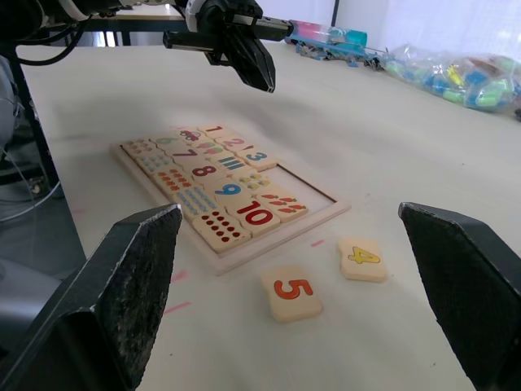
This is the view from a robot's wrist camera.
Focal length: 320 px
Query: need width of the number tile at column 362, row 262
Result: It measures about 1.1 inches.
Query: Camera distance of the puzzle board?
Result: 9.7 inches, roughly.
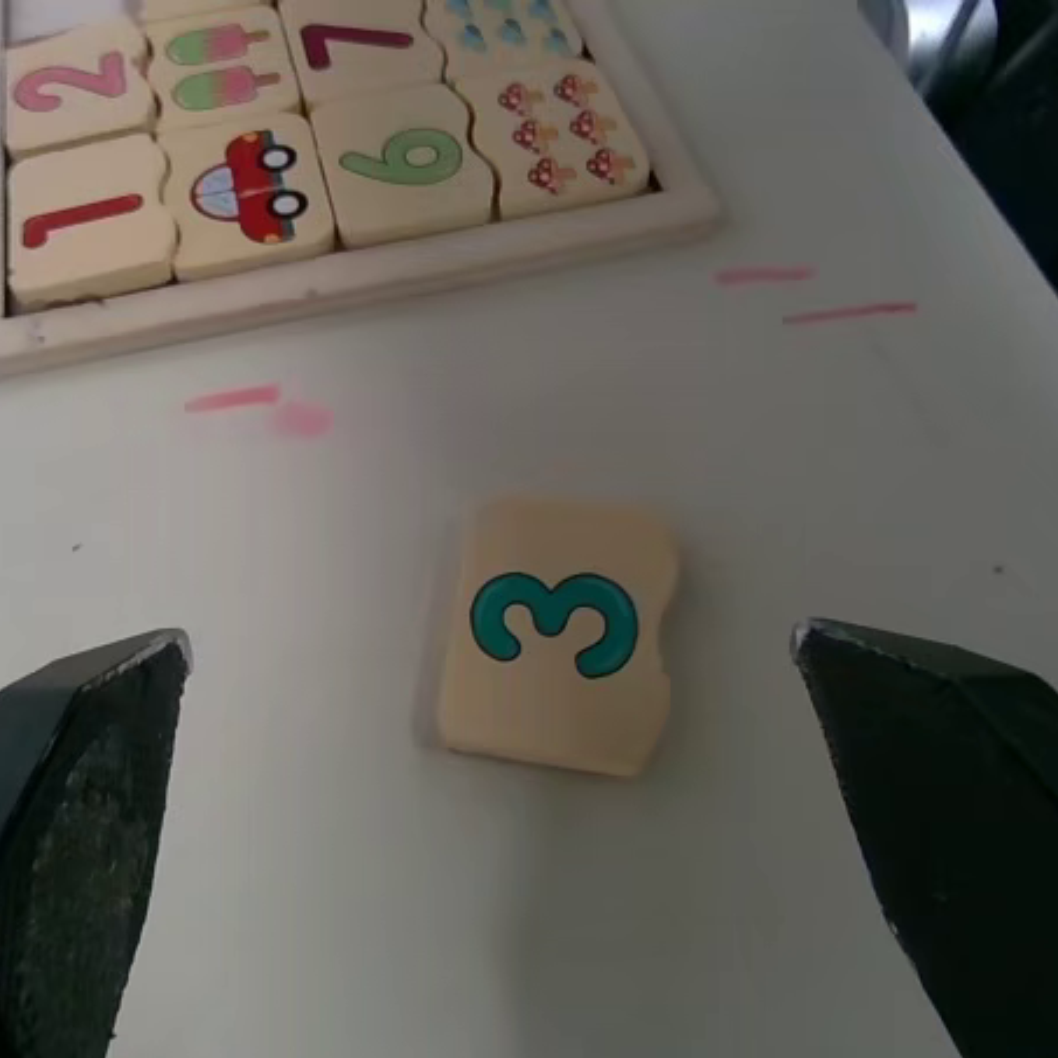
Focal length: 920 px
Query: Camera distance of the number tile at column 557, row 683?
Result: 4.6 inches, roughly.
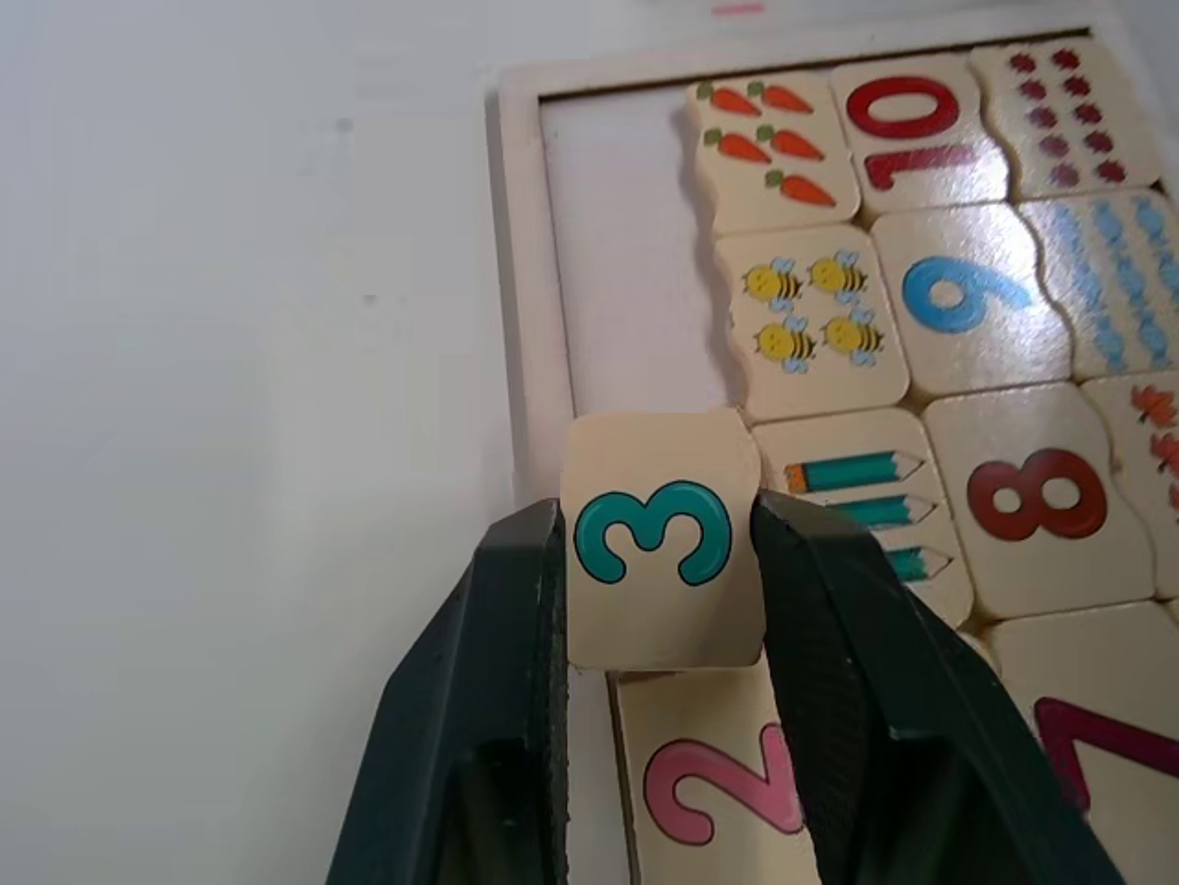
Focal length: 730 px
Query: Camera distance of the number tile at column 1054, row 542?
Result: 4.4 inches, roughly.
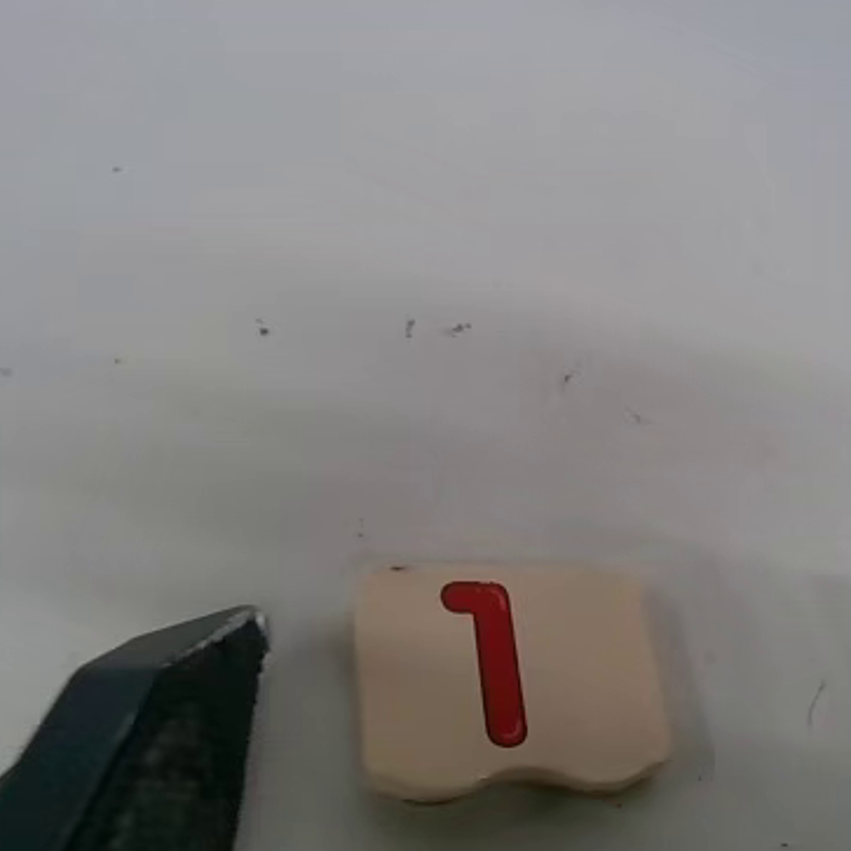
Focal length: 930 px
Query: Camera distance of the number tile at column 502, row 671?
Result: 4.4 inches, roughly.
